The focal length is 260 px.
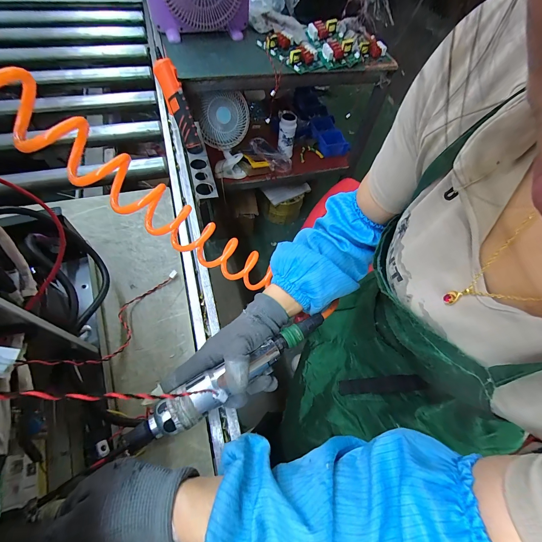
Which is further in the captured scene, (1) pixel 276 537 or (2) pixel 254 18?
(2) pixel 254 18

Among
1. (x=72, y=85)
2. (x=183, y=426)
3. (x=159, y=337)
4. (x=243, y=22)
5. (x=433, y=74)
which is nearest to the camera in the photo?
(x=433, y=74)

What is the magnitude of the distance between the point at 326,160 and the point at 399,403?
109.8 centimetres

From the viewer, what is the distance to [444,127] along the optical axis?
20.2 centimetres

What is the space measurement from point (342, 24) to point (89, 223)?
102.9 centimetres

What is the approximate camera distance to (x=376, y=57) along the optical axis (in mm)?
914

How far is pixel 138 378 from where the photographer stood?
385mm

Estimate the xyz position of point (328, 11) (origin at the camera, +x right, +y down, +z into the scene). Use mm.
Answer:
(207, -933, 942)

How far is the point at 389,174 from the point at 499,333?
179 millimetres

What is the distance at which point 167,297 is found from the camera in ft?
1.482

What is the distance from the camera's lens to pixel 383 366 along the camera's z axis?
0.453 metres

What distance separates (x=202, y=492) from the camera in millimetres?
209

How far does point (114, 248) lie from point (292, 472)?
0.458 meters

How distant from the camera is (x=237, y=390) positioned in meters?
0.261

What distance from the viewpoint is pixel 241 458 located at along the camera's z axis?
21.4 cm

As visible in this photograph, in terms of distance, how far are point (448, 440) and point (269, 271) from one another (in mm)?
348

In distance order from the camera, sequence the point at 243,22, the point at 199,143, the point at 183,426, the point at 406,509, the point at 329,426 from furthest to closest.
1. the point at 243,22
2. the point at 199,143
3. the point at 329,426
4. the point at 183,426
5. the point at 406,509

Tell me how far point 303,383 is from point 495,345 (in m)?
0.447

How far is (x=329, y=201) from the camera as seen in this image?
373mm

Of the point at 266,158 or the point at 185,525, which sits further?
the point at 266,158

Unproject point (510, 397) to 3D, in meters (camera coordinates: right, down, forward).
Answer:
(0.159, 0.084, 0.174)

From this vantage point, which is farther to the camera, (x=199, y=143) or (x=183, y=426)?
(x=199, y=143)

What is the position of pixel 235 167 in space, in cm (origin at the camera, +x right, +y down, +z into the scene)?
(-14.6, -43.1, 108.8)
